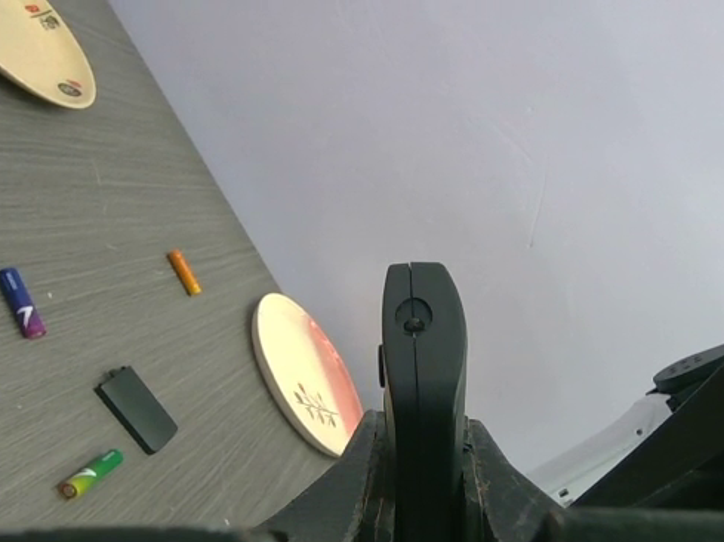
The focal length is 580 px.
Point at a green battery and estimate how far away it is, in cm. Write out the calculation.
Location: (82, 480)
Edges: (62, 495), (121, 452)
Size in the image = √((121 - 62)² + (495 - 452)²) = 73 px
Real size ≈ 4.2 cm
Depth = focal length · real size / size in the image = 580 · 4.2 / 73 = 33.4 cm
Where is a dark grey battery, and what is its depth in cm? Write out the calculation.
Location: (125, 394)
Edges: (108, 373), (165, 444)
Size in the image = √((165 - 108)² + (444 - 373)²) = 91 px
Real size ≈ 5.9 cm
Depth = focal length · real size / size in the image = 580 · 5.9 / 91 = 37.6 cm
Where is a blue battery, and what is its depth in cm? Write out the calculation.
Location: (30, 323)
Edges: (4, 268), (36, 336)
Size in the image = √((36 - 4)² + (336 - 268)²) = 75 px
Real size ≈ 4.4 cm
Depth = focal length · real size / size in the image = 580 · 4.4 / 75 = 34.0 cm
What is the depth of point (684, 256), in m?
0.753
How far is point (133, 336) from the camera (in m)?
0.423
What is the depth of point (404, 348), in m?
0.096
